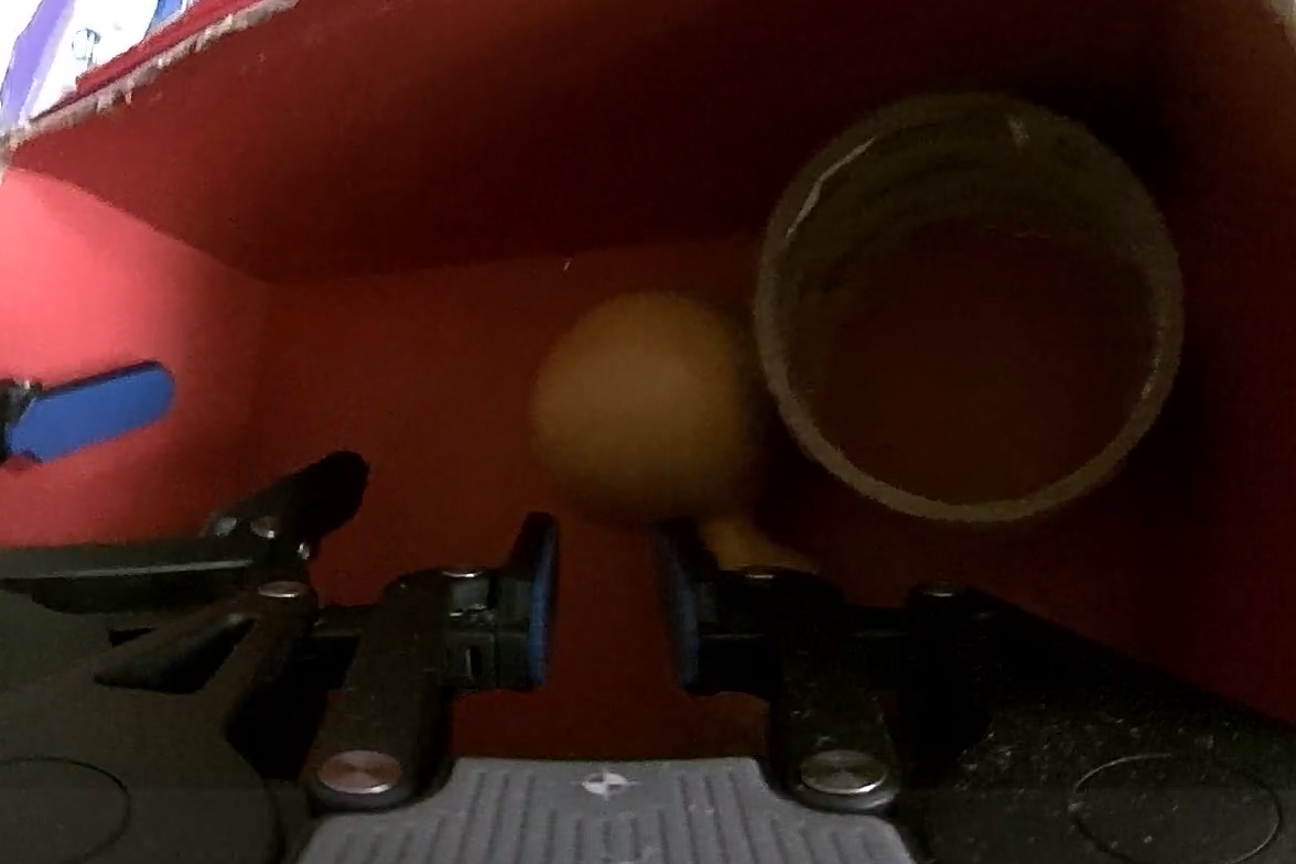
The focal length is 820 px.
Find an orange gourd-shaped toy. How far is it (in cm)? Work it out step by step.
Location: (641, 421)
Opposite edges: (548, 470), (761, 419)
Span in pixels = sqrt((761 - 548)^2 + (470 - 419)^2) = 219 px
Real span: about 4.2 cm
Depth = focal length * real span / span in pixels = 820 * 4.2 / 219 = 15.7 cm
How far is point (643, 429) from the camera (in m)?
0.15
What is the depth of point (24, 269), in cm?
18.6
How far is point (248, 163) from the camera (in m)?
0.19
